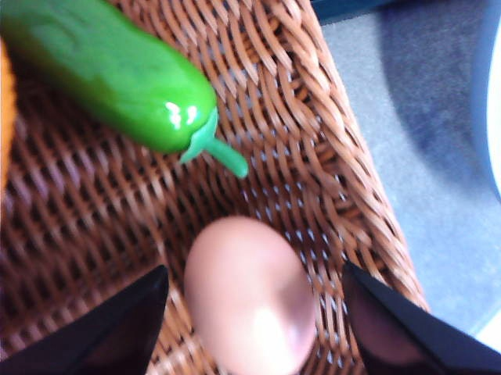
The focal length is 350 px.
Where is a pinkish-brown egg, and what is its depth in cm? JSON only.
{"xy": [250, 298], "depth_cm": 11.5}
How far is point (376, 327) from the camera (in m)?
0.097
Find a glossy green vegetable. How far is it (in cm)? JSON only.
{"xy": [110, 70], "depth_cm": 10.1}
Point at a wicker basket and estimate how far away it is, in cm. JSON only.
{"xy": [328, 156], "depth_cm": 11.8}
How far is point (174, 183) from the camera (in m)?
0.142
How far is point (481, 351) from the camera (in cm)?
7.2
